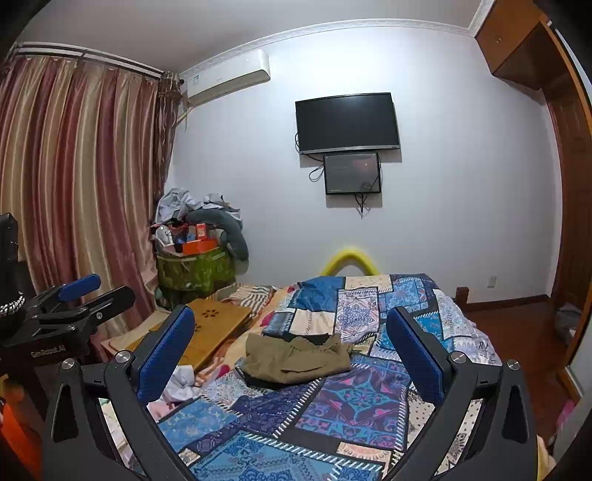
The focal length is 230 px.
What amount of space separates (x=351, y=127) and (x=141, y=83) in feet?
6.637

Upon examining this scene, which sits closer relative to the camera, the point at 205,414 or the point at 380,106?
the point at 205,414

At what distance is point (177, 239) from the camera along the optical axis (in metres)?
1.774

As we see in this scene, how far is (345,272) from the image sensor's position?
1.708 metres

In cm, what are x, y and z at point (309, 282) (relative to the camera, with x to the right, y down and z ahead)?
(8.9, 17.0, 102.8)

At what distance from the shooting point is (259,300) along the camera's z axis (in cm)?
115.4

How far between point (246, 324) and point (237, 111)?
1.729 meters

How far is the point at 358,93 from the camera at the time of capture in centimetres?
134.4

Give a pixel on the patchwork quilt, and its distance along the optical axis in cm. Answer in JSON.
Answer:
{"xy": [352, 400], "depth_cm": 37.4}

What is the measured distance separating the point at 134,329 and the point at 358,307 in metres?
1.192

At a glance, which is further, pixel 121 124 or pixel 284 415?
pixel 121 124

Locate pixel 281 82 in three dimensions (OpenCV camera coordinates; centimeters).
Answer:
(-7.0, -135.1, 154.9)

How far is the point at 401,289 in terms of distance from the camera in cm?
81.8

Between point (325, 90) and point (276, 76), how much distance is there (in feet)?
1.492

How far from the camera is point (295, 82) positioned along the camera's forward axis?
151.3cm

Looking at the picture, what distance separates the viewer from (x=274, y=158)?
67.65 inches

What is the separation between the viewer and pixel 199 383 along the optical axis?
588 millimetres

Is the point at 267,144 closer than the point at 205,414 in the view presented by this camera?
No

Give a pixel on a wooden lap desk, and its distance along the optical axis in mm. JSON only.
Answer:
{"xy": [218, 318], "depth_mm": 915}
